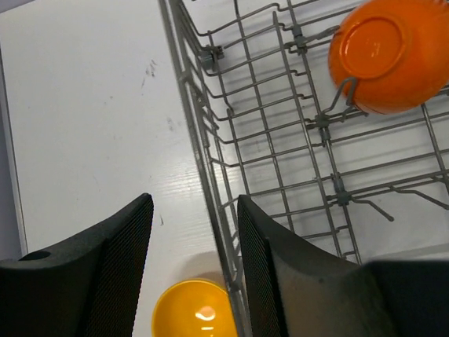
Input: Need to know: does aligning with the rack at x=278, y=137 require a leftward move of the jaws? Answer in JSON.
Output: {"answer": false}
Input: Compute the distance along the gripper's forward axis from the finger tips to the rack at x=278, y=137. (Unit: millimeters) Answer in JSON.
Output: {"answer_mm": 190}
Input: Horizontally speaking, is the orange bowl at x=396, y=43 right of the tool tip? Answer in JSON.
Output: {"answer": true}
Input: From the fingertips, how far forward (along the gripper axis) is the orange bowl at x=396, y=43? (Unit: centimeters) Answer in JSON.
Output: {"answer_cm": 16.2}
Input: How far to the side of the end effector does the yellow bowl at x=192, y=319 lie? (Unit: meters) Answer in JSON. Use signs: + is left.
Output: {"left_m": 0.011}
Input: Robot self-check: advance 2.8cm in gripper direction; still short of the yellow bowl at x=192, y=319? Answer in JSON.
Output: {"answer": false}
